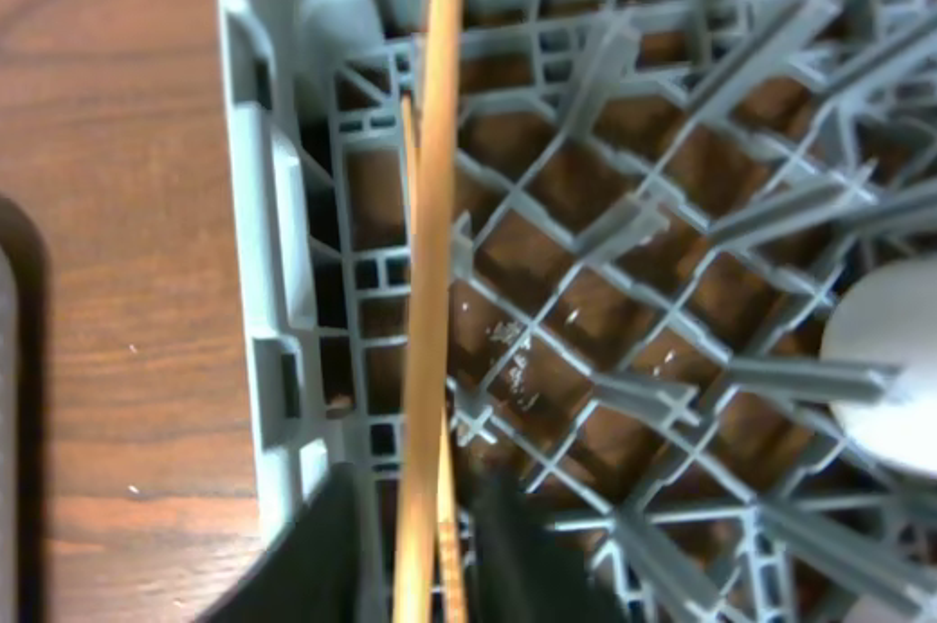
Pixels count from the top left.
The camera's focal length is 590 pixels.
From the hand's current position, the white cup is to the right.
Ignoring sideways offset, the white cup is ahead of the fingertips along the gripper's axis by 0.071 m.
